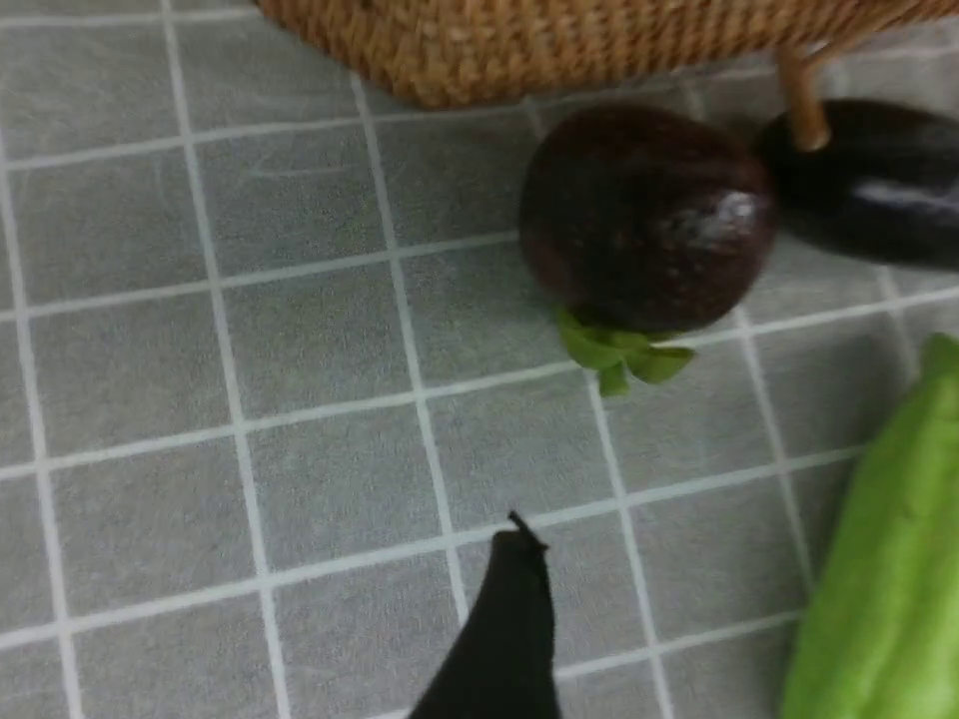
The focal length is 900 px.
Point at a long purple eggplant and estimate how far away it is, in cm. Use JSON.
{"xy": [928, 191], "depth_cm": 22.9}
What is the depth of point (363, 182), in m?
0.247
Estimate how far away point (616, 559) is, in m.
0.238
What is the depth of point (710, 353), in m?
0.253
